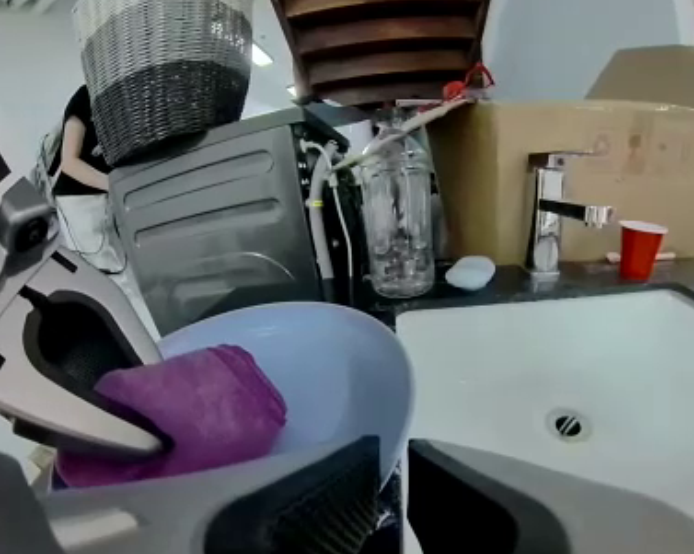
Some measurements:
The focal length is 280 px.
The distance from the camera to the purple cloth located at <173, 409> is 4.7 in.
The camera's distance to the white sink located at <606, 372> is greater than its distance to the pale blue plate located at <337, 365> by 2.4 in.
Measured point to point, the purple cloth located at <173, 409> and the pale blue plate located at <337, 365> are 4.6 in apart.
Between pixel <155, 218> and pixel <328, 69>, the more distant from the lens is pixel <328, 69>.
